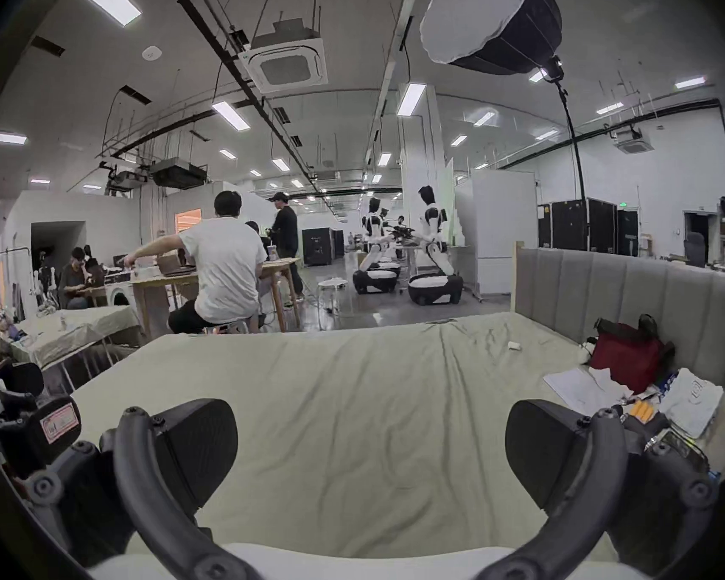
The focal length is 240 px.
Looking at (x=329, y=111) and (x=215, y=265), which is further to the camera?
(x=329, y=111)

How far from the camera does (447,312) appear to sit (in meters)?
2.747

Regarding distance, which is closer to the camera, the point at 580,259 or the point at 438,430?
the point at 438,430

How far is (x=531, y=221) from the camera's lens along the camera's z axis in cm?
271.9

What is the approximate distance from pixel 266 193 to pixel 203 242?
7.491 meters

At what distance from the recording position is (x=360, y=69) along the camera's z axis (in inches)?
153.64

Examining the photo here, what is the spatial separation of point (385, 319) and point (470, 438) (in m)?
2.283

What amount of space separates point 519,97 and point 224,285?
310.90 inches

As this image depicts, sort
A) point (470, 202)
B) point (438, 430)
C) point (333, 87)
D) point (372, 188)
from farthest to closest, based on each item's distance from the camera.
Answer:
point (372, 188), point (333, 87), point (470, 202), point (438, 430)

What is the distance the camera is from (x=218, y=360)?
84.2 cm

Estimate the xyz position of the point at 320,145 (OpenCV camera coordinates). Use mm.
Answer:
(-1503, -4933, 7239)

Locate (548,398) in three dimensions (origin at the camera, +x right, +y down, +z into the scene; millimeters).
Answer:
(479, 289, 464)

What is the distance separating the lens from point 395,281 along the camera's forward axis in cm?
385.8

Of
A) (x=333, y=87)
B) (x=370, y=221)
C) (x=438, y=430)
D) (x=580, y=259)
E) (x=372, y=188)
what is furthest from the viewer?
(x=372, y=188)

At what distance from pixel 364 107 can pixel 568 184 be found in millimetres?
6221

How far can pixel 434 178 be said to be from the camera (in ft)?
17.947

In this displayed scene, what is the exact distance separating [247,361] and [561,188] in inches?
315.97

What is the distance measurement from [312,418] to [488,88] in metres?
7.434

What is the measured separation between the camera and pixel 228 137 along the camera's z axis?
5947 millimetres

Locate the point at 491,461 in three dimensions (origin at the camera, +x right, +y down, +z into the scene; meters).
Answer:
(0.243, 0.334, 0.344)

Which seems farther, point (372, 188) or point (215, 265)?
point (372, 188)

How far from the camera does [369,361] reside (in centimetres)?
81.3

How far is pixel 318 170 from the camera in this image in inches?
313.31
